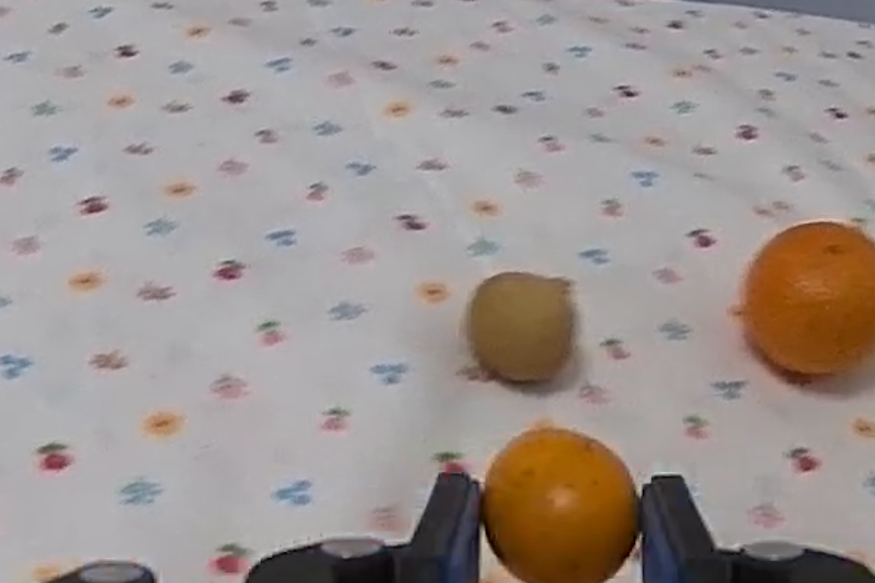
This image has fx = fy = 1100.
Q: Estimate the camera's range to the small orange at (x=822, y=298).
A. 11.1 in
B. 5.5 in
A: A. 11.1 in
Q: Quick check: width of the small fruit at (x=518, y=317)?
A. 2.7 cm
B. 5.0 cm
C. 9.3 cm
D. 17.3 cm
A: A. 2.7 cm
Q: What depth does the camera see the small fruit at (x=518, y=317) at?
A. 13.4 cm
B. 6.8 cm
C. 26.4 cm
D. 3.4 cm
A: C. 26.4 cm
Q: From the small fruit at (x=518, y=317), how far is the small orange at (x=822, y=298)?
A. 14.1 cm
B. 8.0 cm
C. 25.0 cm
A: B. 8.0 cm
